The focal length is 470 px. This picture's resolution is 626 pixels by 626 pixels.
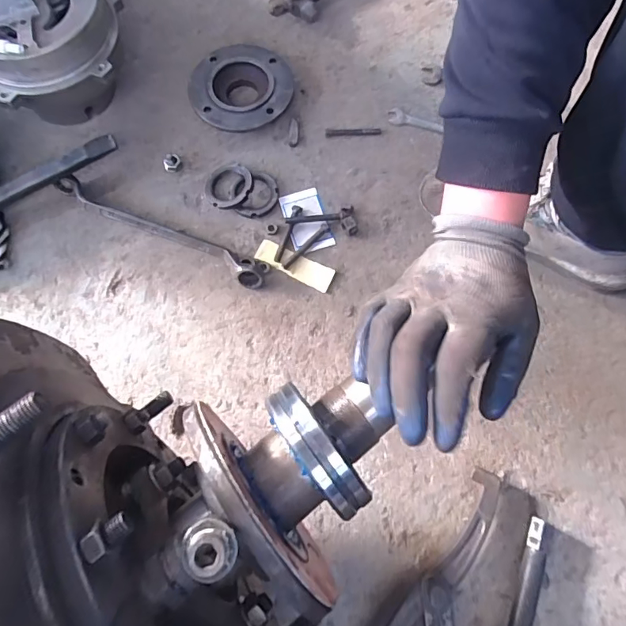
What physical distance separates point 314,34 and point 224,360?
1.749 ft

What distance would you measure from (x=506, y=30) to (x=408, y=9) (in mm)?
527

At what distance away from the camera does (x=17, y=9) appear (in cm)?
52.3

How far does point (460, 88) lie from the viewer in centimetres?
32.8

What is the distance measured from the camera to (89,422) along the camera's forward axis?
1.018 feet

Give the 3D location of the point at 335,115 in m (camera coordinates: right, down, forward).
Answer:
(0.036, -0.307, 0.677)

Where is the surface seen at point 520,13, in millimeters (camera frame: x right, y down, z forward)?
(142, -204, 287)

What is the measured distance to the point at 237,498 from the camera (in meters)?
0.279

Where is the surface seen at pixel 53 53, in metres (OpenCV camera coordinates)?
(-0.319, -0.320, 0.533)

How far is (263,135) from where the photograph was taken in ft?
2.191

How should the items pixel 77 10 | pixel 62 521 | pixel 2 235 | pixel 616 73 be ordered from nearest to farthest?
1. pixel 62 521
2. pixel 616 73
3. pixel 77 10
4. pixel 2 235

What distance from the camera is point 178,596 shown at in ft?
0.897

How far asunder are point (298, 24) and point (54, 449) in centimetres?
70.5

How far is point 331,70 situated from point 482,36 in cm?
44.4

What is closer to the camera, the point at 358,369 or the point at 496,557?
the point at 358,369

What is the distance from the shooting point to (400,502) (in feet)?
1.881

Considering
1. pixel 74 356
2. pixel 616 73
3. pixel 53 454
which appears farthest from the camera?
pixel 74 356

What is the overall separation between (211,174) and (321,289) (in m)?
0.230

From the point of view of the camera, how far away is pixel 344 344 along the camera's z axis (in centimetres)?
61.3

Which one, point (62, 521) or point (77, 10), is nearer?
point (62, 521)

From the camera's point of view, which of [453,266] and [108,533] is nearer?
[108,533]

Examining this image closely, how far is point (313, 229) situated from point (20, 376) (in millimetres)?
404

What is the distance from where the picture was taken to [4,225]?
0.635 m
